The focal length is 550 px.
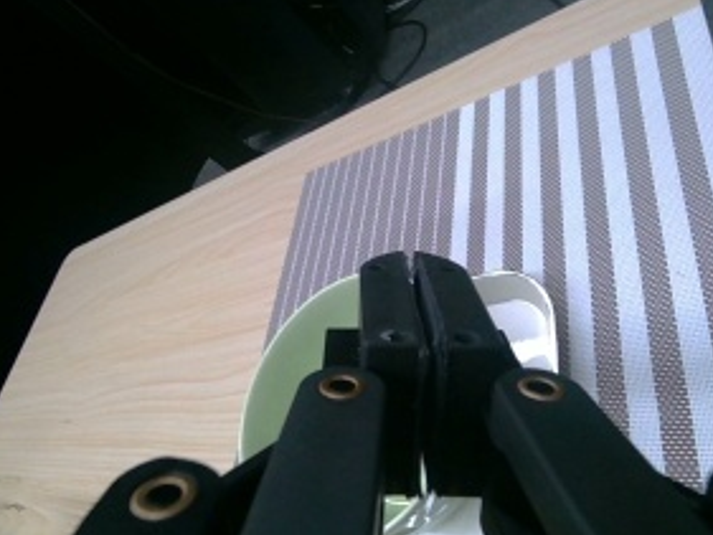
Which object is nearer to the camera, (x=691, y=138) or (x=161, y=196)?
(x=691, y=138)

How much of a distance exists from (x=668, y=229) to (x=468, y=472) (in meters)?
0.221

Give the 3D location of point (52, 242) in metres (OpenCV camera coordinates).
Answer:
(-0.764, -0.064, 1.371)

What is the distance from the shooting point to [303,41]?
5.181 feet

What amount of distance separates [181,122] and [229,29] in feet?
1.081

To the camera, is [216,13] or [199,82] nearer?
[216,13]

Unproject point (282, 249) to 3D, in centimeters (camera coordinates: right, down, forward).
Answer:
(-6.0, -1.5, 44.9)

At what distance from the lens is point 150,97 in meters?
1.588

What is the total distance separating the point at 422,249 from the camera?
0.348 metres

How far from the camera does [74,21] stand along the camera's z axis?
140.5 centimetres

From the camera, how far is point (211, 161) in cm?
182.7

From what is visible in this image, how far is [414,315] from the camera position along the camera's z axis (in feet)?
0.284

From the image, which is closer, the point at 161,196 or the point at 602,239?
the point at 602,239

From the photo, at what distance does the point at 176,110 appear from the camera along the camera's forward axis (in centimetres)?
162.0

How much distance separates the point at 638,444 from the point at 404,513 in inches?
3.92

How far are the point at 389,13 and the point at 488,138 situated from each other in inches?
69.61

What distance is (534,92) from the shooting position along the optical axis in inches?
13.84
